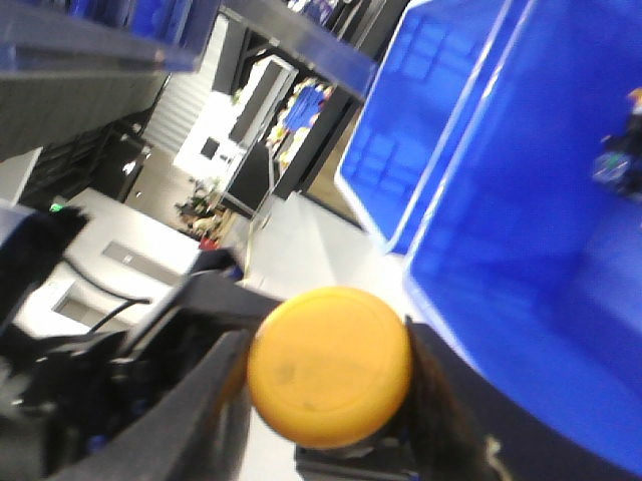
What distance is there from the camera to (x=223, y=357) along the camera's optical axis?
0.097 metres

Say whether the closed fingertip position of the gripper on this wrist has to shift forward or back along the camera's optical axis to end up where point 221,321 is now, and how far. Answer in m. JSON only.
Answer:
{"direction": "forward", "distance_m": 0.074}

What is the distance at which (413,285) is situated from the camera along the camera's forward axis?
43.6 centimetres

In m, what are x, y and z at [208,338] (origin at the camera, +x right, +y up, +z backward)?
(-0.042, -0.042, -0.189)

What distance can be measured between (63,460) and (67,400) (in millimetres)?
18

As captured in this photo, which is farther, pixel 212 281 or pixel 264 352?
pixel 212 281

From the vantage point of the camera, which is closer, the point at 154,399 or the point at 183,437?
the point at 183,437

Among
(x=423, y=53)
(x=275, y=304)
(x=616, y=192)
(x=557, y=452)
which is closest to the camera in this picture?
(x=557, y=452)

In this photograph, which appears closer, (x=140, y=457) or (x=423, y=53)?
(x=140, y=457)

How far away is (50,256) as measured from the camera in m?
0.185

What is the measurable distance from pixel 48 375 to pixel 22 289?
32 millimetres

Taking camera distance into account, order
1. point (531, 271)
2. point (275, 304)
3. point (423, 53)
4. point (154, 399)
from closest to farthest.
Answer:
point (154, 399) → point (275, 304) → point (531, 271) → point (423, 53)

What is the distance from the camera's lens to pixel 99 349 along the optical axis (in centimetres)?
18.0

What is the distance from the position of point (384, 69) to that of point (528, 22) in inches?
18.97

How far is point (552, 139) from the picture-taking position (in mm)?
447

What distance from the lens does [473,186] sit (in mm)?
452

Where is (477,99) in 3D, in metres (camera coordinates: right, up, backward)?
(0.156, 0.126, -0.483)

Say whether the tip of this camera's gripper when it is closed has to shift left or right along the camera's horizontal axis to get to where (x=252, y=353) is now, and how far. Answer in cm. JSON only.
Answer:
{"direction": "left", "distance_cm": 1.8}

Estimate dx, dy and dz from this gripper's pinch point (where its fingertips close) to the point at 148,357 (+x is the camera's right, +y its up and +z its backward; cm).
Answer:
(-6.5, -1.5, -6.5)

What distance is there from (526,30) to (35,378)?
425 mm

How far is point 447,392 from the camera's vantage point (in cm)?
8.3

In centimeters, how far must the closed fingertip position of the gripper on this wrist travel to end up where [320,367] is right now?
1.0

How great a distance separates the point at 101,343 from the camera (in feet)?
0.598

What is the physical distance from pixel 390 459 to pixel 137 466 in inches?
2.75

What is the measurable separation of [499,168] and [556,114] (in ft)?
0.219

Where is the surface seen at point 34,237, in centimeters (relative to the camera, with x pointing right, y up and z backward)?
(-10.0, -0.3, -17.6)

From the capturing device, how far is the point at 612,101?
442mm
